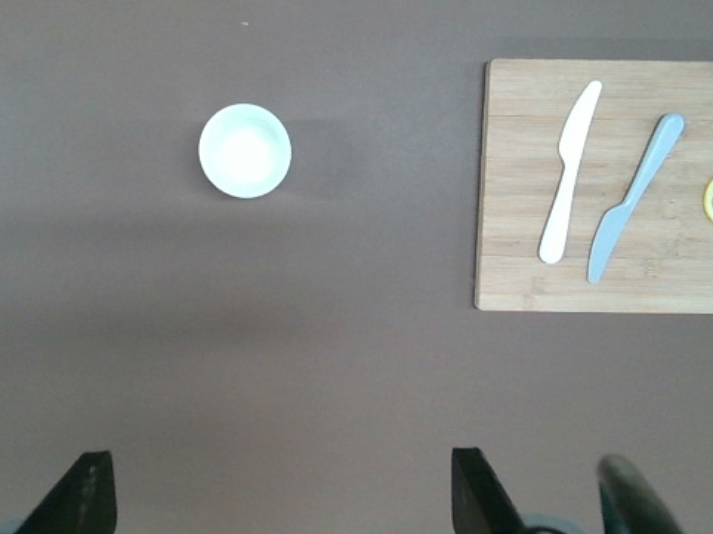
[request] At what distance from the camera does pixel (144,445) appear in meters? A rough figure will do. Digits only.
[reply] 0.59
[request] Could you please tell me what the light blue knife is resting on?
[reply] The light blue knife is resting on the wooden board, next to a white knife.
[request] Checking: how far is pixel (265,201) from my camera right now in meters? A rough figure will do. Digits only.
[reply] 0.55
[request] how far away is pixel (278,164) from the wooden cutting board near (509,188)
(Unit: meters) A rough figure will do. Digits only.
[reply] 0.22
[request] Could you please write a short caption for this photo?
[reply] Two knives on a wooden board near a round white dish
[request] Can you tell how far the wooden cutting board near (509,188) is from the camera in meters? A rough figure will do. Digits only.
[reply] 0.55
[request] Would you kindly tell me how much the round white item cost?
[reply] Sorry, the photo can't show its price.
